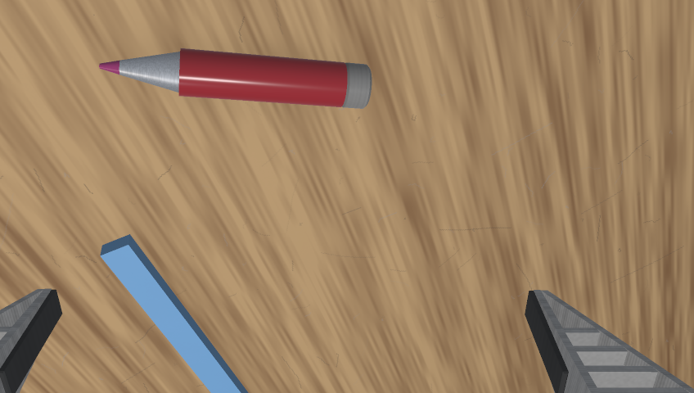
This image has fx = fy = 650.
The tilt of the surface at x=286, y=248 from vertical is 90°.
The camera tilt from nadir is 37°.
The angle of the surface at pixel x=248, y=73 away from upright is 55°.
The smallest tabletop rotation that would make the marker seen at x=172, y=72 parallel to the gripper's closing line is 9°.
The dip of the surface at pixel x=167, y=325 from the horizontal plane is 0°.
